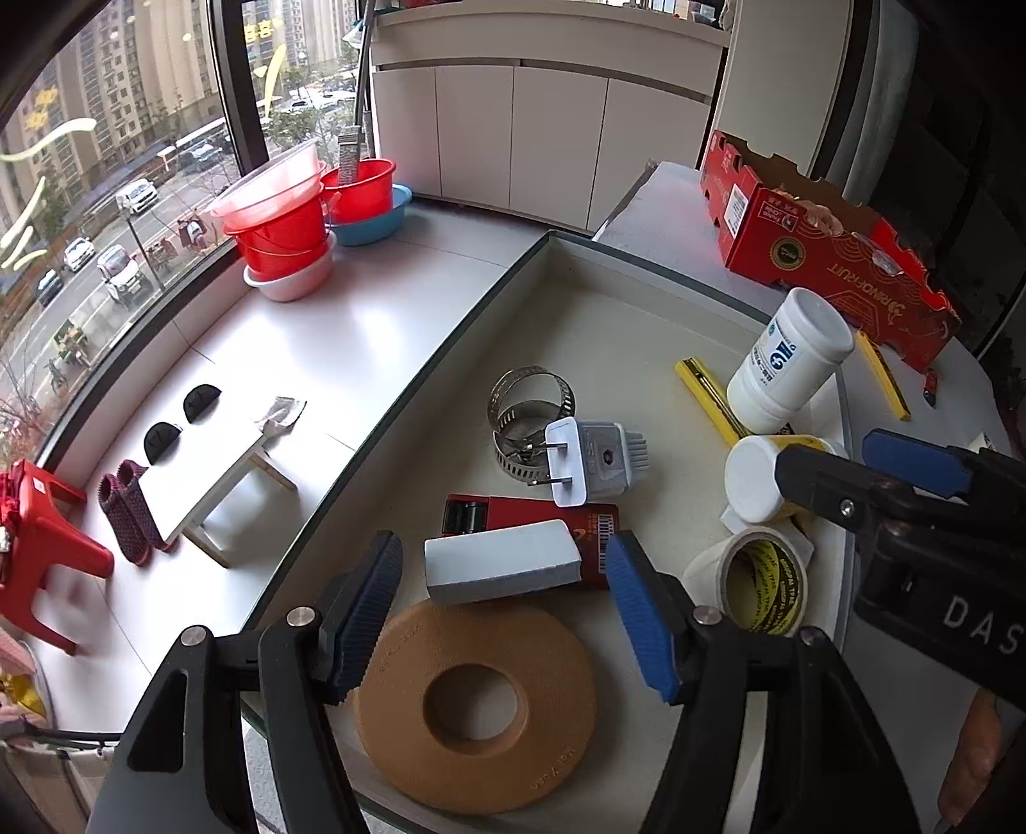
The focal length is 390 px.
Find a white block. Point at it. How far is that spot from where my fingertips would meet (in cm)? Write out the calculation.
Where the fingertips would meet: pixel (502, 540), depth ≈ 13.1 cm
White block: pixel (529, 557), depth ≈ 12.4 cm
Forward = object depth - fingertip depth = 12.4 - 13.1 = -0.7 cm
Right of the fingertips ≈ 0.9 cm
Down from the fingertips ≈ 0.4 cm
Total distance = sqrt(forward^2 + right^2 + down^2) = sqrt((-0.7)^2 + 0.9^2 + 0.4^2) = 1.2 cm
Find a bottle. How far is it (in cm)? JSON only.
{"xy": [807, 340], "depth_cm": 12.1}
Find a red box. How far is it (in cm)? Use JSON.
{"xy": [742, 215], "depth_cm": 23.8}
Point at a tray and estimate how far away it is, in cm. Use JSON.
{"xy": [596, 314], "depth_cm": 22.6}
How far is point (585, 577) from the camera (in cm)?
13.3
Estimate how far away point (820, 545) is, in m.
0.142
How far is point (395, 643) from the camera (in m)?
0.114
